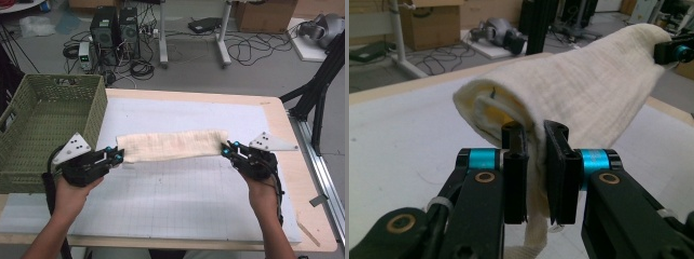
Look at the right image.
est. distance the spot at pixel column 439, row 112 to the cloth at column 583, row 97 = 28.3 centimetres.
more distant: the cloth at column 583, row 97 or the spot at pixel column 381, row 59 = The spot at pixel column 381, row 59.
the spot at pixel column 558, row 142 camera depth = 8.9 centimetres.
measured depth of the spot at pixel column 414, row 66 = 181.2 centimetres.
the spot at pixel column 586, row 64 range from camera = 19.1 centimetres.
the spot at pixel column 393, row 199 depth from viewpoint = 24.6 centimetres.
viewer distance to the spot at pixel column 426, row 83 = 46.5 centimetres.
camera range to the spot at pixel column 439, row 112 = 38.6 centimetres.
